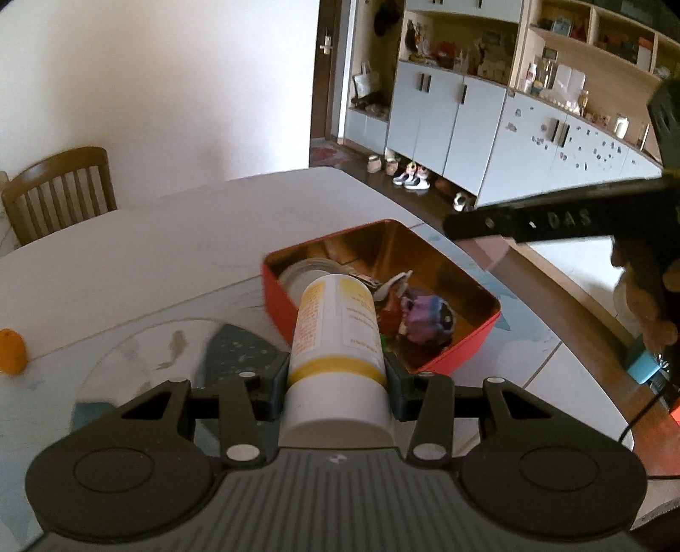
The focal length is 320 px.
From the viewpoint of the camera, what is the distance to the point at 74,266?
361 millimetres

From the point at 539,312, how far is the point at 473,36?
79.25 inches

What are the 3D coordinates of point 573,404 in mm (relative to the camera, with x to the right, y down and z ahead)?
(269, 137, 268)

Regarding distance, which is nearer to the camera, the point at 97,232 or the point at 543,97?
the point at 97,232

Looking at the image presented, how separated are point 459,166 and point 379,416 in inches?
88.98

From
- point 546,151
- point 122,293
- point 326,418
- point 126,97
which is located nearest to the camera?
point 326,418

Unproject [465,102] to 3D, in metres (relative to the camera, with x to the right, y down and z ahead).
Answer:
(0.849, -1.201, 1.743)

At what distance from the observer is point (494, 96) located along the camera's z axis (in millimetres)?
1546

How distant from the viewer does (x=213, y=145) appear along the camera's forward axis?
42.75 inches

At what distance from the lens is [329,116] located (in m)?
2.889

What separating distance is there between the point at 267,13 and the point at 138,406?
1291 mm

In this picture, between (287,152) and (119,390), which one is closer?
(119,390)

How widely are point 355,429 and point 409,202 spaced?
2.279 meters

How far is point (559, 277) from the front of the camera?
1.643 meters

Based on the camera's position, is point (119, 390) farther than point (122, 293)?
No

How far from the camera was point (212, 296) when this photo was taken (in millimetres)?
349

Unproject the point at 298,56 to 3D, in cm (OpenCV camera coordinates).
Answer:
(-15.1, -89.7, 102.1)

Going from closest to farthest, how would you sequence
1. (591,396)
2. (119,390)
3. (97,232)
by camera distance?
(119,390) → (591,396) → (97,232)

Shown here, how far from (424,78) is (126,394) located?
97.32 inches

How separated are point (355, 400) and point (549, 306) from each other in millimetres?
1858

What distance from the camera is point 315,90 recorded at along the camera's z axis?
8.679ft

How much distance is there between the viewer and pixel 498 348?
325 millimetres

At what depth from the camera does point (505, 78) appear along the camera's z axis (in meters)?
1.544
